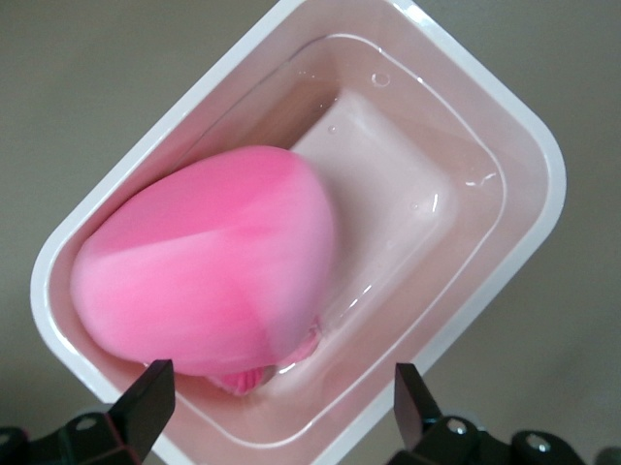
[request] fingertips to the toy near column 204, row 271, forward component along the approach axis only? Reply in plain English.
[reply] Around 3.4 inches to go.
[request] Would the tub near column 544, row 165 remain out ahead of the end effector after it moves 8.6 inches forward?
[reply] no
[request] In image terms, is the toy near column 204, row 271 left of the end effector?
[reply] yes
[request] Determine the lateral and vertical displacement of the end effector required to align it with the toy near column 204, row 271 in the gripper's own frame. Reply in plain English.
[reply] Go 2.3 inches to the left and 1.0 inches up.
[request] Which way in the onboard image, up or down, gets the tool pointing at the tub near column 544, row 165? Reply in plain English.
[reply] Up, in the image.
